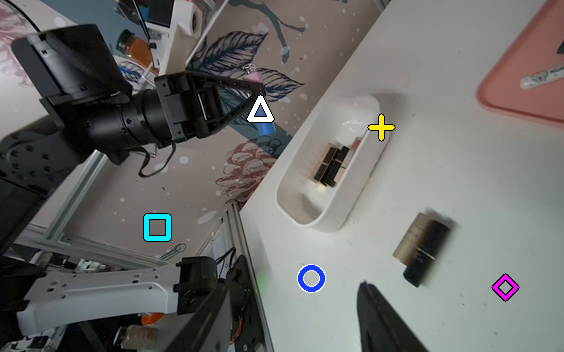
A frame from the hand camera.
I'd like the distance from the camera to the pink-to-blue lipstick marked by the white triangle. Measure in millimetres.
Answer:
277 millimetres
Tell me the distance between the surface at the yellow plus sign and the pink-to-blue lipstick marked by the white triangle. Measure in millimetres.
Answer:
210 millimetres
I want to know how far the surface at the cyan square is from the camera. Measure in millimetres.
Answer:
733 millimetres
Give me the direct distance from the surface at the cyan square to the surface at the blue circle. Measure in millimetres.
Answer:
546 millimetres
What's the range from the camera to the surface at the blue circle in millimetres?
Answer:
403 millimetres
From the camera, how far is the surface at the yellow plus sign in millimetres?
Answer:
367 millimetres
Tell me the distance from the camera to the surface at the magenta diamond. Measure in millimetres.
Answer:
218 millimetres
